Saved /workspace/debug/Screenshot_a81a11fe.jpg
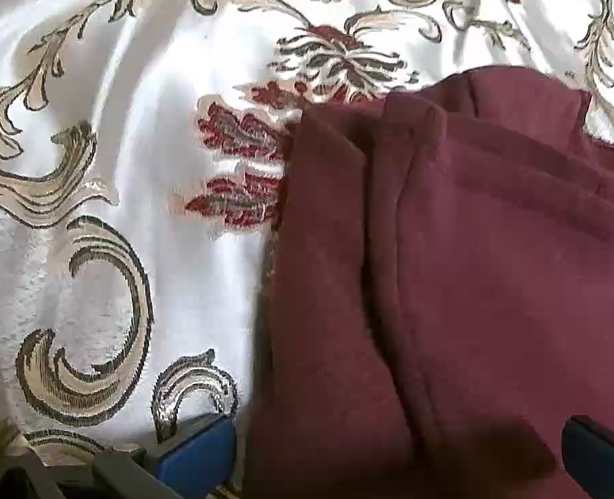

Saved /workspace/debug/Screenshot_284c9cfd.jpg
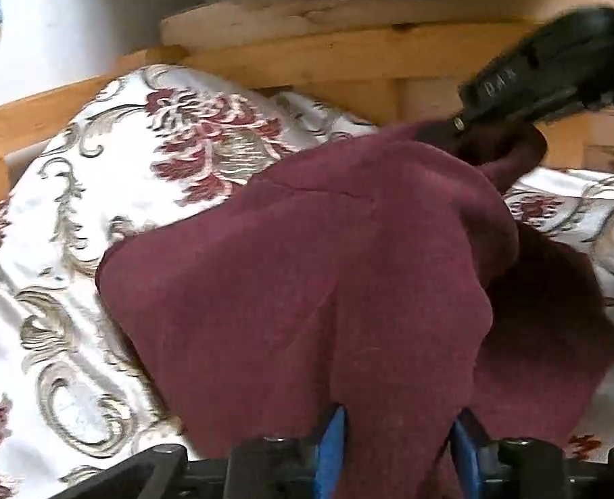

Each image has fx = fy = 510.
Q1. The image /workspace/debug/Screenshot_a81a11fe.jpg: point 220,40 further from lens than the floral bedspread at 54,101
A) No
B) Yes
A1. B

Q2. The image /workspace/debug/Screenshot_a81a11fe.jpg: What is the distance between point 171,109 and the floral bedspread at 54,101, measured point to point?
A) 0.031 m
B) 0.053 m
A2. B

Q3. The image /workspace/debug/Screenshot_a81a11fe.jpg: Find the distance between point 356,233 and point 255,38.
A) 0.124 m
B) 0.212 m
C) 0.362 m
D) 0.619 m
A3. A

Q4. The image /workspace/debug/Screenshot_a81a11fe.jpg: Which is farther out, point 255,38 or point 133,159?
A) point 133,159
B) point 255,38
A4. B

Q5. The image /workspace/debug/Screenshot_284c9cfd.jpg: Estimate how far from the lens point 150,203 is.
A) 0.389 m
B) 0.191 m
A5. A

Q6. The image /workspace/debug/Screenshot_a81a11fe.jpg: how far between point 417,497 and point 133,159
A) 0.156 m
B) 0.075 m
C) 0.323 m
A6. A

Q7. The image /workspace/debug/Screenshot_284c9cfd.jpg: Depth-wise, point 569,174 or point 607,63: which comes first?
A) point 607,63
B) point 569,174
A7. A

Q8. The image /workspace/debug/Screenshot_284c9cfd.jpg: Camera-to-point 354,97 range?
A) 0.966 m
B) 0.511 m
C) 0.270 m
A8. B

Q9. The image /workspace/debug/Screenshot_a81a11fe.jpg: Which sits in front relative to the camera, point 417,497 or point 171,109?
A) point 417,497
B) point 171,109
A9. A

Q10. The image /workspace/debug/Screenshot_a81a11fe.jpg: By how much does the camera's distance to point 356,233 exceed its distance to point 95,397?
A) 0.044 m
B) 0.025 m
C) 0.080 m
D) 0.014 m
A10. A

